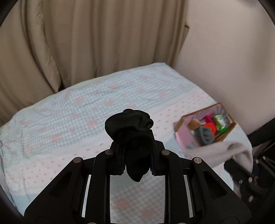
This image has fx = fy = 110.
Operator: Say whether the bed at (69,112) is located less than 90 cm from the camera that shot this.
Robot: yes
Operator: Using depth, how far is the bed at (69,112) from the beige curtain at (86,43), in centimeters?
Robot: 40.9
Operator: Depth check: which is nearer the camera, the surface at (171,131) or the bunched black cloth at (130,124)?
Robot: bunched black cloth at (130,124)
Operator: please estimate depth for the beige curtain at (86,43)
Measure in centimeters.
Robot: 49.8
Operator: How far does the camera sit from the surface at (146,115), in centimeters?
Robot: 11.1
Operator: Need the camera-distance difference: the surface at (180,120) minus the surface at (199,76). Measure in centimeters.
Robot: -40.5
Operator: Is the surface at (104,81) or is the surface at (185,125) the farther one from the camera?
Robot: surface at (104,81)
